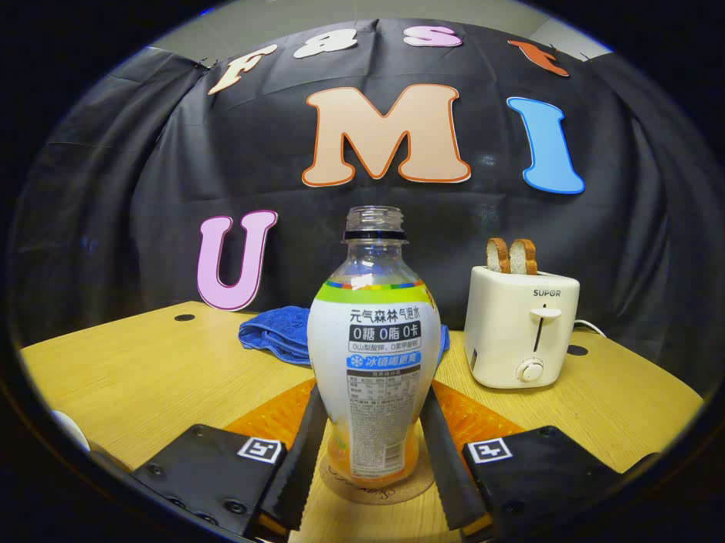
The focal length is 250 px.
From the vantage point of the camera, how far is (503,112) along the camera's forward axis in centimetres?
40.3

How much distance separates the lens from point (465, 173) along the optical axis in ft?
1.498

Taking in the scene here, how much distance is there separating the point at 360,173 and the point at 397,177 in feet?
0.279

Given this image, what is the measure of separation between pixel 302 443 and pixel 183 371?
13.56 inches

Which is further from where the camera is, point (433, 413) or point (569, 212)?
point (569, 212)

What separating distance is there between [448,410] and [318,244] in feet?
1.696

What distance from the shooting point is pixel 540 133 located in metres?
0.380

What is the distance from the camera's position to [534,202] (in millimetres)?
420

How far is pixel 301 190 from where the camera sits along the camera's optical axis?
55.9 centimetres

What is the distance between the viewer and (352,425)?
95 millimetres

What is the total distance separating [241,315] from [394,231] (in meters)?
0.627

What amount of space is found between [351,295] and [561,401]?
330 millimetres

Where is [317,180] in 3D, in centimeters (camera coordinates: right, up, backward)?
(-10.8, 24.6, -54.3)

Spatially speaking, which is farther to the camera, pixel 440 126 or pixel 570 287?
pixel 440 126

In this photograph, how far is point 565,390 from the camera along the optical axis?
0.215 metres

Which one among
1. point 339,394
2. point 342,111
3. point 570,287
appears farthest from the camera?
point 342,111

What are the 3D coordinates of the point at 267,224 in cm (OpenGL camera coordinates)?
(-24.5, 13.9, -59.2)

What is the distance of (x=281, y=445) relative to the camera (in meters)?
0.065

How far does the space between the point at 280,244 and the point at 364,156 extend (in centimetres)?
31.4

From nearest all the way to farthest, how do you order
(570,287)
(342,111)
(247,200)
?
(570,287) < (342,111) < (247,200)

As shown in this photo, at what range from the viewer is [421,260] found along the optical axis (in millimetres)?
516

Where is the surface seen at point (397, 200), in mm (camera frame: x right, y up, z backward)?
(73, 173, -507)

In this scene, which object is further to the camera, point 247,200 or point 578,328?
point 247,200
